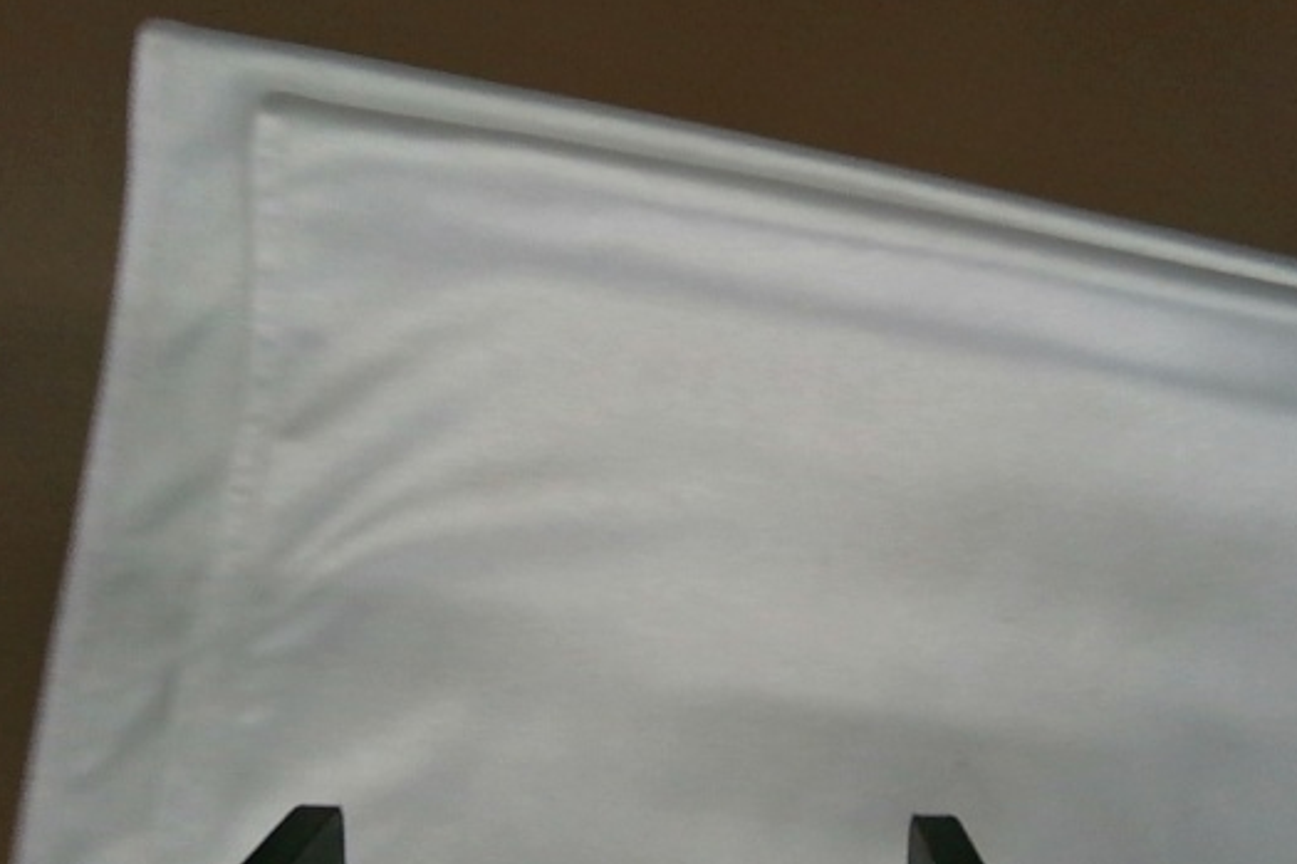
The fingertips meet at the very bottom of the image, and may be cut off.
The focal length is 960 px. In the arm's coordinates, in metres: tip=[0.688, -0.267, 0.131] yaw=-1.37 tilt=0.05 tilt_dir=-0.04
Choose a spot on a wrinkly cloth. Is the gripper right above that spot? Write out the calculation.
Wrinkly cloth: pixel (634, 508)
Spot straight below the gripper: (650, 681)
Offset right in the picture ≈ -0.003 m
Offset up in the picture ≈ 0.054 m
Picture right, in the arm's axes = (cos(yaw), sin(yaw)) = (cos(-1.37), sin(-1.37)) = (0.199, -0.980)
Picture up, in the arm's axes = (-sin(yaw), cos(yaw)) = (0.980, 0.199)
Move = offset right * picture right + offset up * picture up = -0.003 * (0.199, -0.980) + 0.054 * (0.980, 0.199) = (0.052, 0.014) m
Target = tip + move = (0.688, -0.267) + (0.052, 0.014) = (0.740, -0.253) m
Distance to move = sqrt(0.052^2 + 0.014^2) = 0.054 m
Lined up (within 0.02 m)? 0.054 >= 0.02, so no
